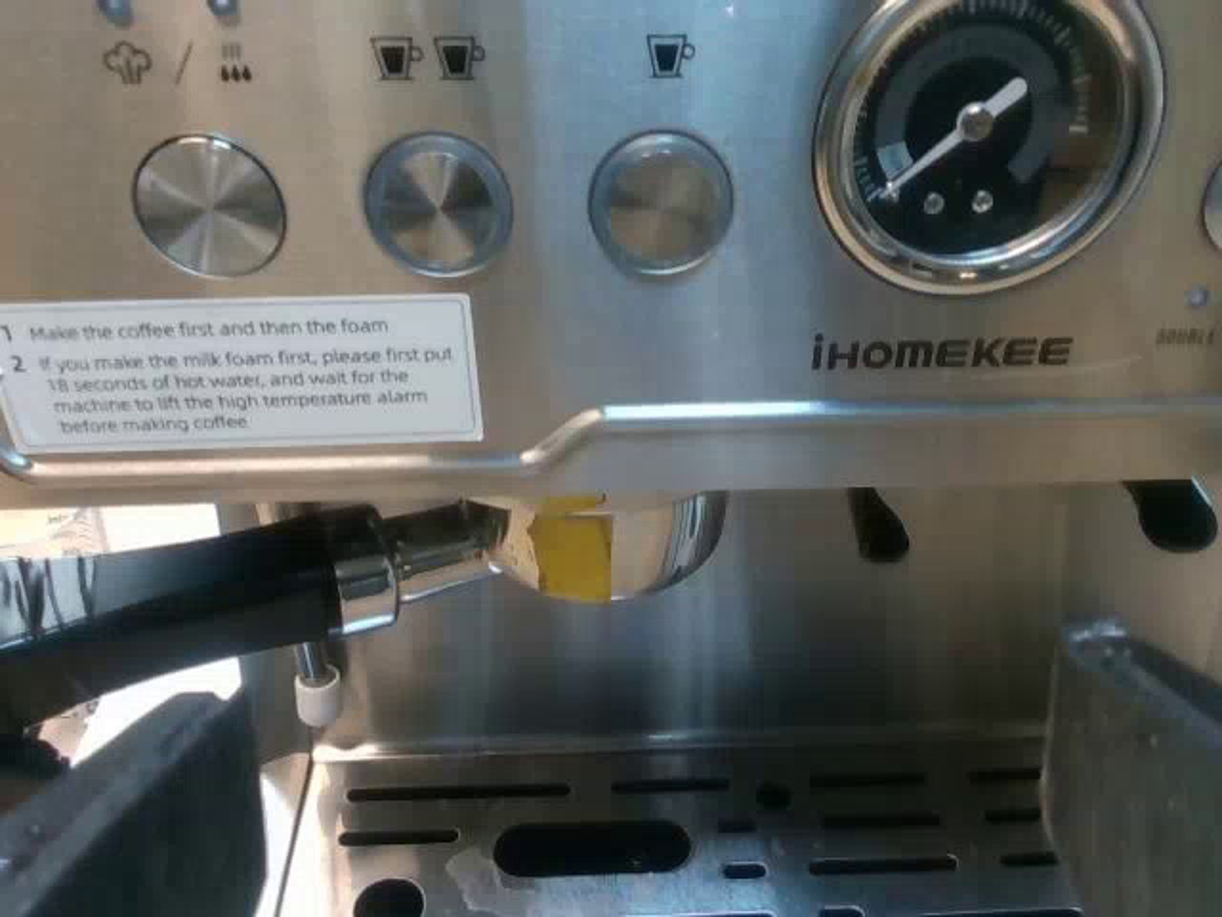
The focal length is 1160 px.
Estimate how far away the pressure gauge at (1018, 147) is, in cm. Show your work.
Real size ≈ 4.8 cm
Opposite edges: (816, 147), (1154, 147)
Size in pixels = 1154 - 816 = 338 px
Distance = focal length · real size / size in pixels = 1160 · 4.8 / 338 = 16.5 cm
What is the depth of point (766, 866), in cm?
32.6
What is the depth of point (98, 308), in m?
0.167
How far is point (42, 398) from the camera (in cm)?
17.5
